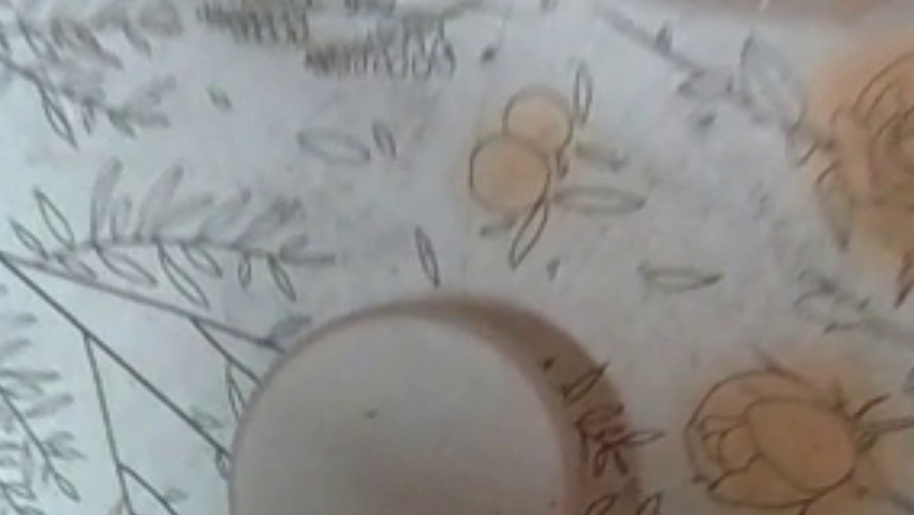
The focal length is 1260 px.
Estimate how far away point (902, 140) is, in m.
0.151
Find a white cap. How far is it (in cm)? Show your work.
Position in the image: (403, 474)
Edges: (230, 479), (584, 479)
Apparent size = 584 - 230 = 354 px
Real size ≈ 4.0 cm
Distance = focal length · real size / apparent size = 1260 · 4.0 / 354 = 14.2 cm
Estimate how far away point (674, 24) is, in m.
0.156
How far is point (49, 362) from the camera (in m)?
0.155
